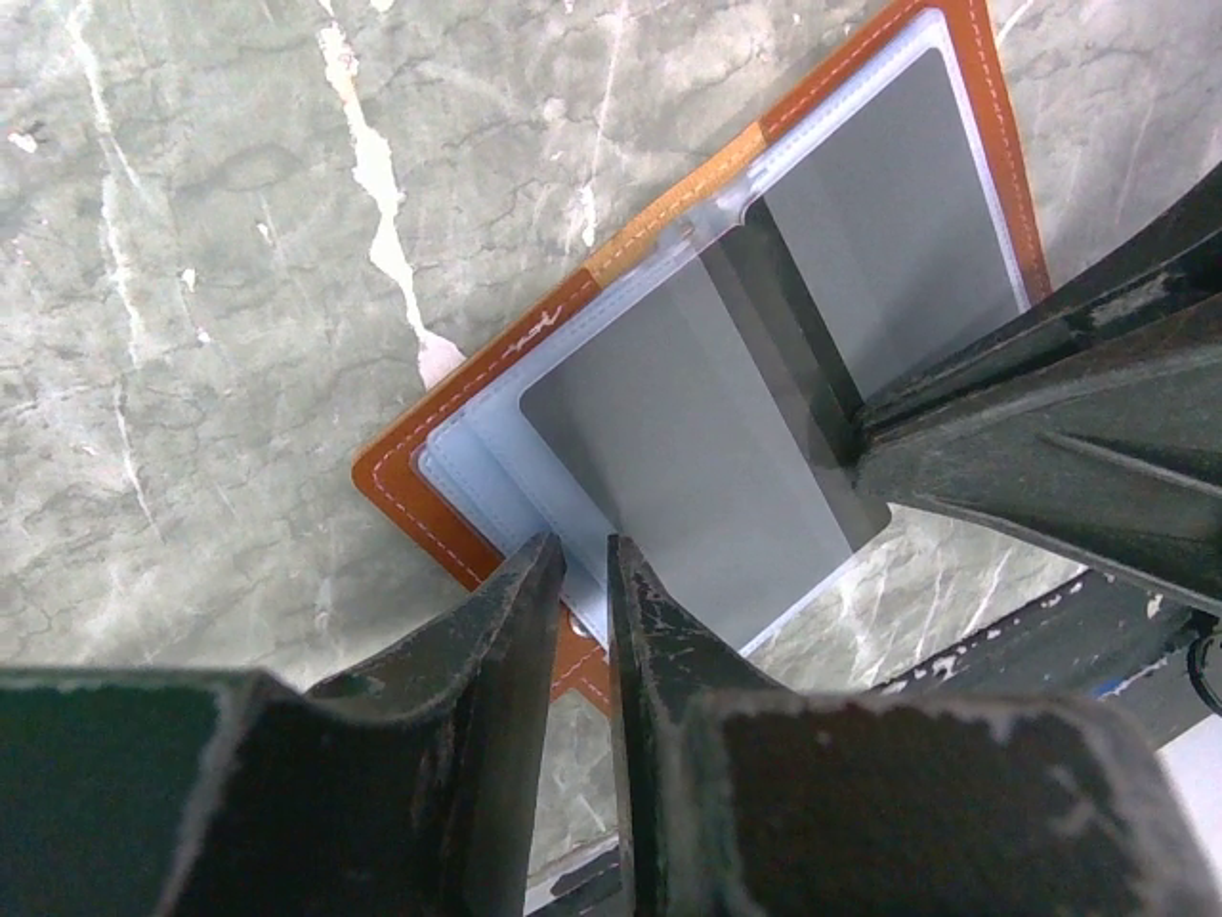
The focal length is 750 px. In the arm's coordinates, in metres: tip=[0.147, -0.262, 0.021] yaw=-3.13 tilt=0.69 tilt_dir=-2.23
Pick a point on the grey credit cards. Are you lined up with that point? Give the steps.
Grey credit cards: pixel (669, 461)
Where the gripper would land, going straight down: (600, 544)
Gap right in the picture ≈ 0.015 m
Gap up in the picture ≈ 0.016 m
Picture right, in the arm's axes = (cos(yaw), sin(yaw)) = (cos(-3.13), sin(-3.13)) = (-1.000, -0.012)
Picture up, in the arm's axes = (-sin(yaw), cos(yaw)) = (0.012, -1.000)
Move = gap right × picture right + gap up × picture up = 0.015 × (-1.000, -0.012) + 0.016 × (0.012, -1.000) = (-0.015, -0.016) m
Goal = tip + move = (0.147, -0.262) + (-0.015, -0.016) = (0.132, -0.278) m
Length of the move = √((-0.015)² + (-0.016)²) = 0.022 m
Lined up (within 0.02 m)? 0.022 ≥ 0.02, so no
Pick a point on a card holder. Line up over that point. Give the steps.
Card holder: pixel (466, 449)
Where the gripper would land, going straight down: (600, 544)
Gap right in the picture ≈ -0.026 m
Gap up in the picture ≈ 0.023 m
Picture right, in the arm's axes = (cos(yaw), sin(yaw)) = (cos(-3.13), sin(-3.13)) = (-1.000, -0.012)
Picture up, in the arm's axes = (-sin(yaw), cos(yaw)) = (0.012, -1.000)
Move = gap right × picture right + gap up × picture up = -0.026 × (-1.000, -0.012) + 0.023 × (0.012, -1.000) = (0.026, -0.023) m
Goal = tip + move = (0.147, -0.262) + (0.026, -0.023) = (0.173, -0.285) m
Length of the move = √(0.026² + (-0.023)²) = 0.035 m
Lined up before moving (within 0.02 m)? 0.035 ≥ 0.02, so no
